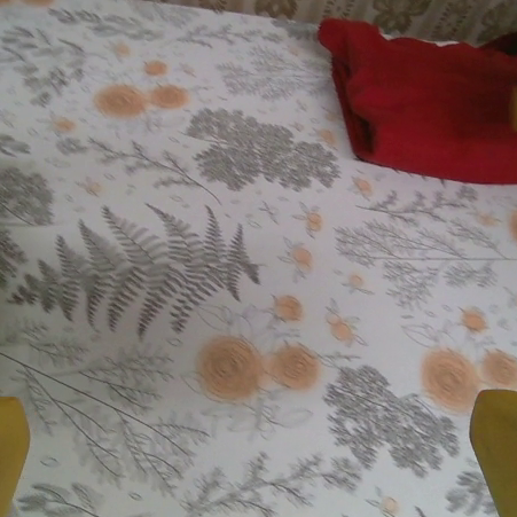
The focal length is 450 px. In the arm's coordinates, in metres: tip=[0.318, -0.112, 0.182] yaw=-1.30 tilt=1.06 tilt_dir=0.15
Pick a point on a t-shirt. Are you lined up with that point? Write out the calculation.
T-shirt: at (443, 112)
Where the gripper would land if lowered vertically: (181, 496)
Error right in the image ≈ 0.203 m
Error up in the image ≈ 0.286 m
Image right, in the arm's axes = (cos(yaw), sin(yaw)) = (cos(-1.30), sin(-1.30)) = (0.267, -0.964)
Image up, in the arm's axes = (-sin(yaw), cos(yaw)) = (0.964, 0.267)
Move = error right * image right + error up * image up = 0.203 * (0.267, -0.964) + 0.286 * (0.964, 0.267) = (0.330, -0.119) m
New position = tip + move = (0.318, -0.112) + (0.330, -0.119) = (0.648, -0.231) m
Distance to move = sqrt(0.330^2 + (-0.119)^2) = 0.351 m
Lined up (within 0.02 m)? 0.351 >= 0.02, so no
